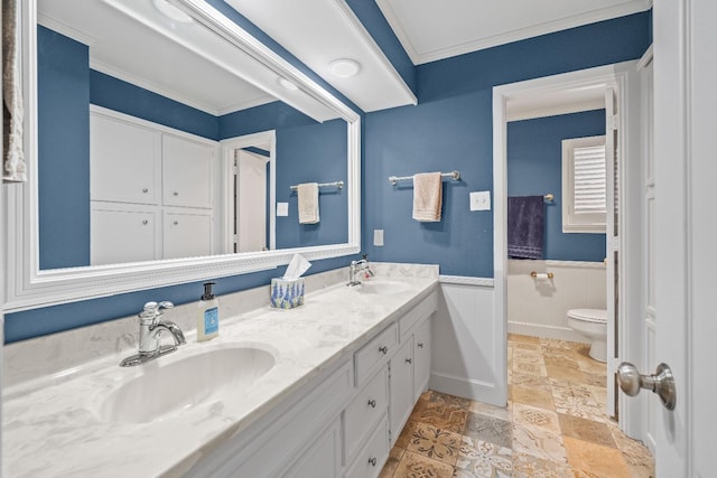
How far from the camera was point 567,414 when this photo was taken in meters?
2.01

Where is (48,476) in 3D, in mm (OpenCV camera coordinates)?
(-484, 371, 511)

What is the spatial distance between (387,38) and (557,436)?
8.05 feet

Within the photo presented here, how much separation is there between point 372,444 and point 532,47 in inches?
94.0

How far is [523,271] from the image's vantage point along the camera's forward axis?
135 inches

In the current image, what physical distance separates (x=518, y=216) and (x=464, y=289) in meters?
1.64

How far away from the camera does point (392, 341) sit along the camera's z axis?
4.94ft

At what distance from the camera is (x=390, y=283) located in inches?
86.8

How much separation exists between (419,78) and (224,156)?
164 centimetres

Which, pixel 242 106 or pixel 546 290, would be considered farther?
pixel 546 290

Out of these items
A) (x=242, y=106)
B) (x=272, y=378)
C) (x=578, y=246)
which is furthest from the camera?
(x=578, y=246)

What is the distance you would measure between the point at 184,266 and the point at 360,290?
1.11 meters

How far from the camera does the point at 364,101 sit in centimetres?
231

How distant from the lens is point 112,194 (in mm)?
969

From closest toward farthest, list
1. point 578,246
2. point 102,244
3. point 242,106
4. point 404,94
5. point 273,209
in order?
1. point 102,244
2. point 242,106
3. point 273,209
4. point 404,94
5. point 578,246

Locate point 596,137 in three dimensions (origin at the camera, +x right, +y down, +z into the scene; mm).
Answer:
(2277, -975, 3125)

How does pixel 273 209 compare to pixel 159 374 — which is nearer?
pixel 159 374

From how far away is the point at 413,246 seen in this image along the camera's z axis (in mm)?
2365

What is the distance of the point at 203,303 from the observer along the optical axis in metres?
1.10

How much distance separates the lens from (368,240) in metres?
2.51

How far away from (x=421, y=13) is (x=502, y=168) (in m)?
1.04

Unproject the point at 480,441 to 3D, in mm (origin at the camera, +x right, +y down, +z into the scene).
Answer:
(657, 1096, 1766)

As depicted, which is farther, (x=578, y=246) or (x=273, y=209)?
(x=578, y=246)
